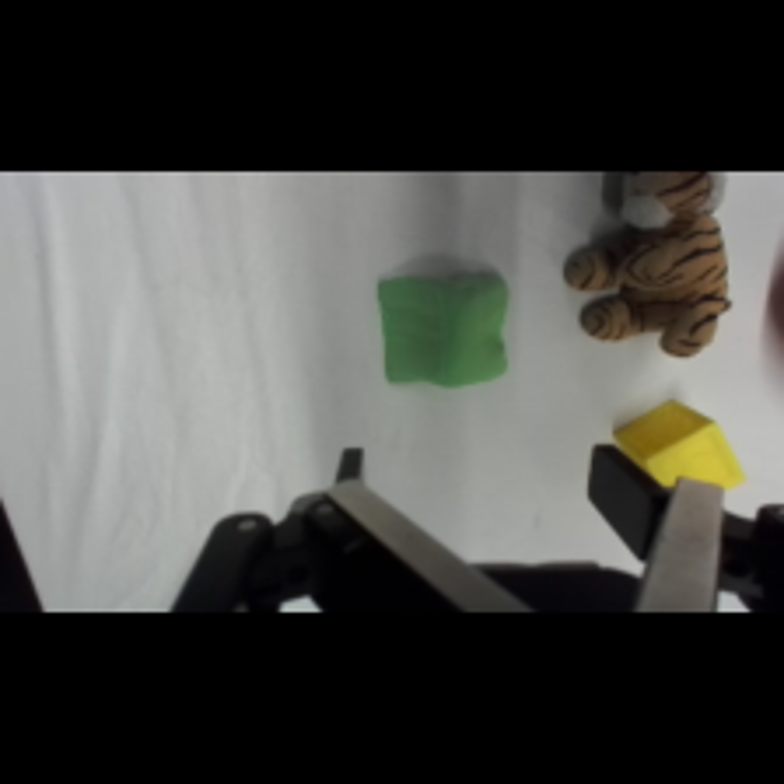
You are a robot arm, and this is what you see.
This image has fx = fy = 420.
From the yellow block at (680, 446), how far is the green triangle at (442, 327)?
Answer:
192 mm
Could you tell me the width of the green triangle?
Answer:
86 mm
